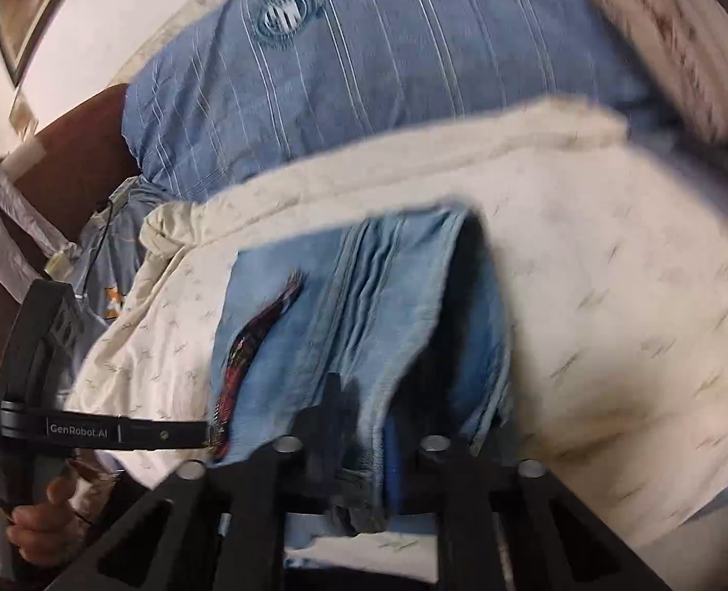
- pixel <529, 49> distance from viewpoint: 0.326 m
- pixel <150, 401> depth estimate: 0.281 m
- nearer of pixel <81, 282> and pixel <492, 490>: Pixel <492, 490>
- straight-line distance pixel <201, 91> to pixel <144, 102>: 0.208 m
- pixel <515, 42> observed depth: 0.328 m
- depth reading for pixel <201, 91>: 0.474 m
